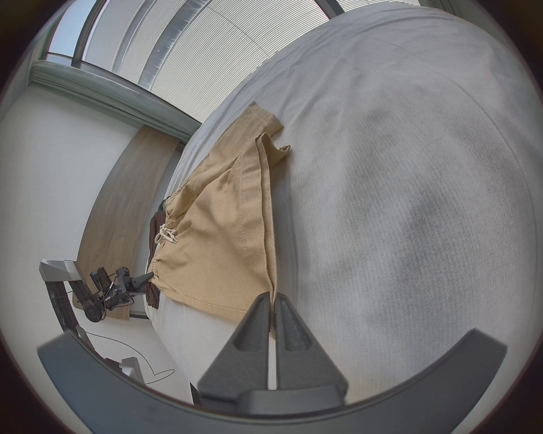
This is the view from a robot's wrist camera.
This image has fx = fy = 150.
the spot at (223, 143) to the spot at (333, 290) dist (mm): 410
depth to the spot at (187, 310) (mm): 243
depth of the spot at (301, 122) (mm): 175
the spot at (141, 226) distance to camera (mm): 796
